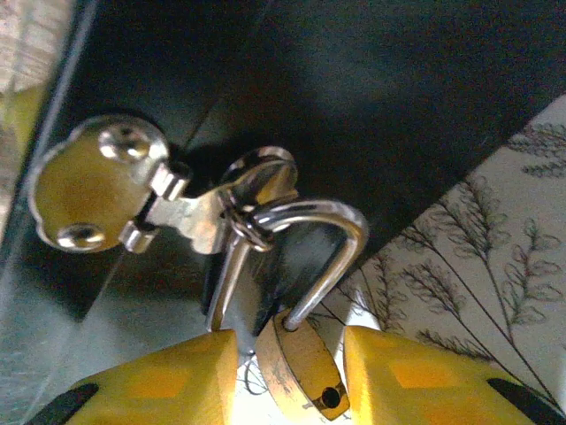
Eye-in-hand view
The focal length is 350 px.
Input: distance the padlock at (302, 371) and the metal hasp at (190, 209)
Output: 6.3 cm.
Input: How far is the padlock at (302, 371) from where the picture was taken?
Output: 9.8 cm.
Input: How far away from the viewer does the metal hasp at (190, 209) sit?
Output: 5.9 cm.
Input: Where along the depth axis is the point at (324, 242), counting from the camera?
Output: 9.1 cm.
